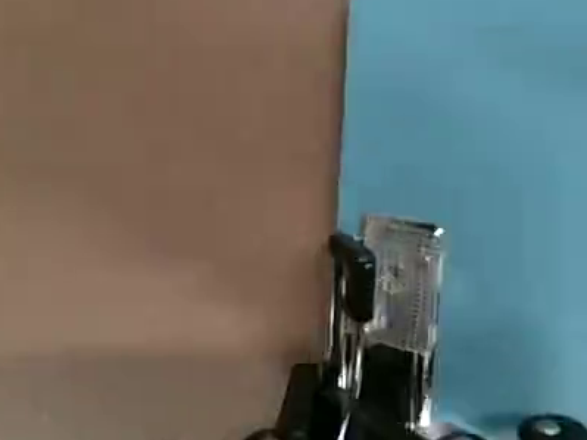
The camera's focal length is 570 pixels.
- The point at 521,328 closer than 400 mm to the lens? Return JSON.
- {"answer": true}
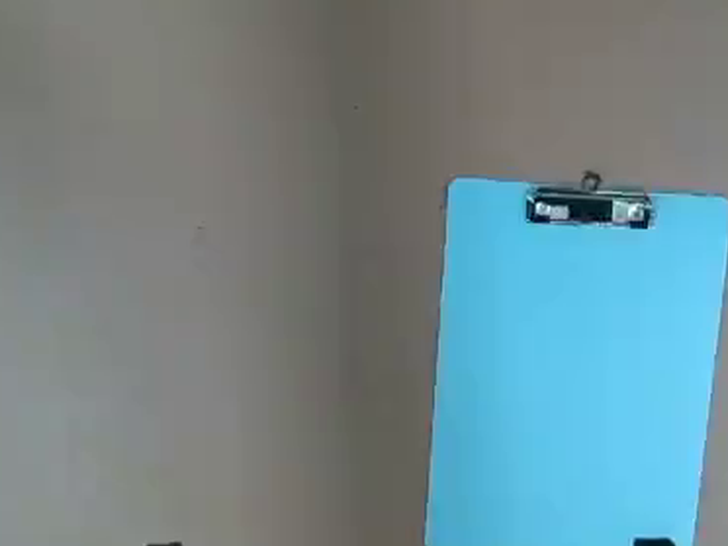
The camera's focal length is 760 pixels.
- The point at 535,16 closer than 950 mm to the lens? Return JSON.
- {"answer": true}
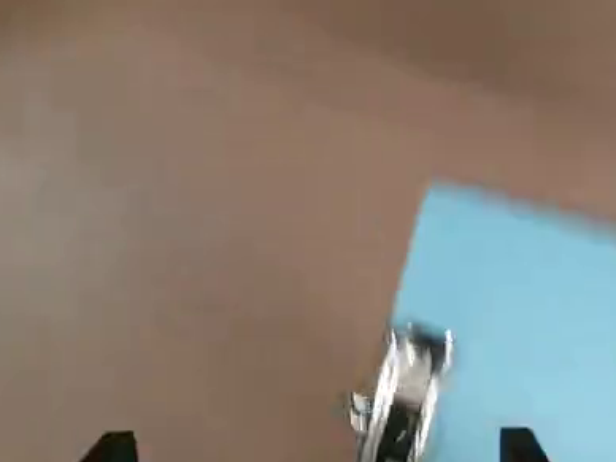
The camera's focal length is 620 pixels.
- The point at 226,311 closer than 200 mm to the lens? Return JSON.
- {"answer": false}
